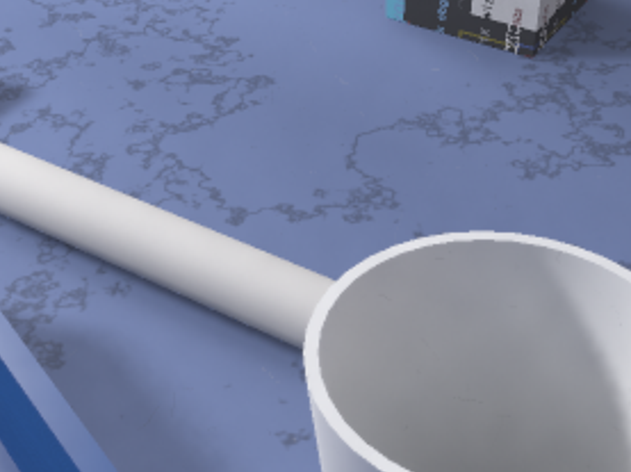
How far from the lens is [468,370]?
0.296m

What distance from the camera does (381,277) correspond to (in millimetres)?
272

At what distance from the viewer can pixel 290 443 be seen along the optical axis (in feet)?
1.191

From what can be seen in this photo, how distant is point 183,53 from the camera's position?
550mm

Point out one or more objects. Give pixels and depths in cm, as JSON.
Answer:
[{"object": "cup", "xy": [506, 418], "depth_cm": 30.2}]

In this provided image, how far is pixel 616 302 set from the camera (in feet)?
0.885

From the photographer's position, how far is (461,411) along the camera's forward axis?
0.302 metres

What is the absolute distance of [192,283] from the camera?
0.397 metres

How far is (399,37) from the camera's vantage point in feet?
1.840
